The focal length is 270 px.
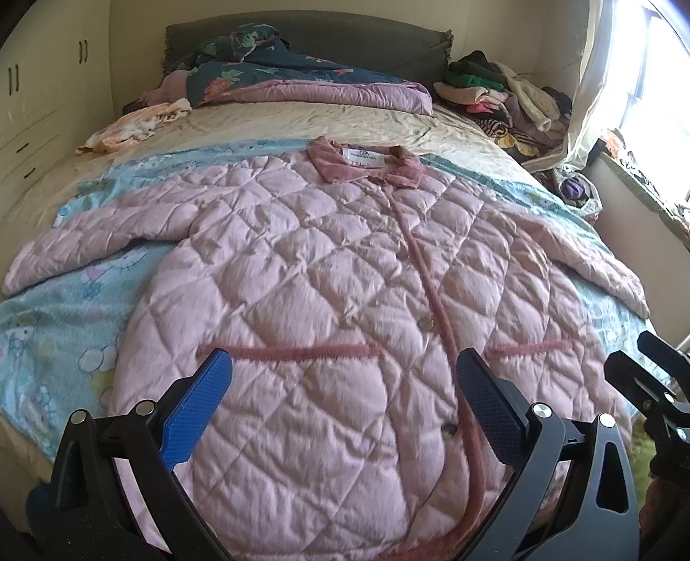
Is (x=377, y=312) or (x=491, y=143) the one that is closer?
(x=377, y=312)

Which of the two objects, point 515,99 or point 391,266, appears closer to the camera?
point 391,266

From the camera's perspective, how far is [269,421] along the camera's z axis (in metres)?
0.162

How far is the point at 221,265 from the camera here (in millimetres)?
258

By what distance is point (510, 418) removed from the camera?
6.3 centimetres

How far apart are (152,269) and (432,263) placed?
0.335 metres

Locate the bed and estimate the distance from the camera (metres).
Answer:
(297,122), 0.764 metres

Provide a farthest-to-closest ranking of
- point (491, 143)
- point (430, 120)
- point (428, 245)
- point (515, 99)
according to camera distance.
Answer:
point (515, 99) → point (430, 120) → point (491, 143) → point (428, 245)

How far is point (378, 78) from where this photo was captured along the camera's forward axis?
108.2 cm

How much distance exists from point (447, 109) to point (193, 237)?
177.6 centimetres

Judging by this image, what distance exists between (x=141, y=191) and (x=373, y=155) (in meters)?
0.453

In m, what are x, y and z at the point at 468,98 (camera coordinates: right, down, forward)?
(0.767, -1.116, 1.289)

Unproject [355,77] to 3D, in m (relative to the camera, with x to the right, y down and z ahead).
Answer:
(0.055, -0.980, 1.060)

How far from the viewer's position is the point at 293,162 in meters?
0.451

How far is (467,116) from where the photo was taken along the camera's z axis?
53.78 inches

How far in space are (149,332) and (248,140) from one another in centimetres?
54.1

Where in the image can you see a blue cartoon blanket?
[53, 349]

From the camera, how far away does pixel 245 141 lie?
0.567m

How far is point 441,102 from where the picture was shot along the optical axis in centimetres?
156.9
